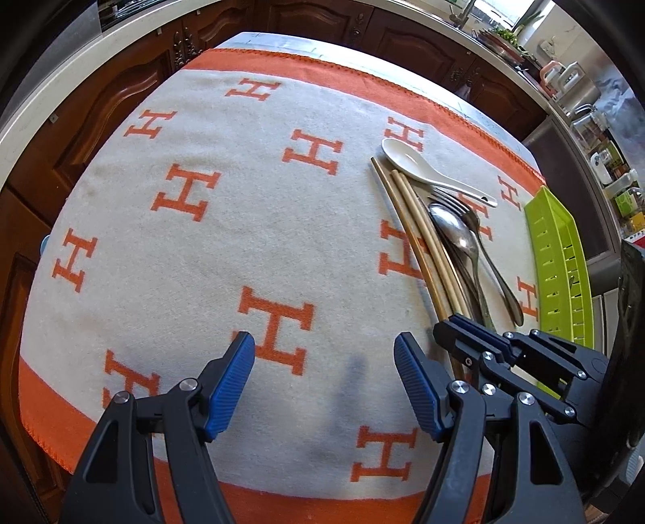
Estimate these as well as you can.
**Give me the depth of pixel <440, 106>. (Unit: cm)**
28 cm.

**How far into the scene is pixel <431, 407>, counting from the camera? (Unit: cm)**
7 cm.

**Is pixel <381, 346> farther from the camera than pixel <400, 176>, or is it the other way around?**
Pixel <400, 176>.

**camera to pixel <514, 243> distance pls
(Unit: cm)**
22 cm.

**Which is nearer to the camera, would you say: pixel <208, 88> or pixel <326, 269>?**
Pixel <326, 269>.

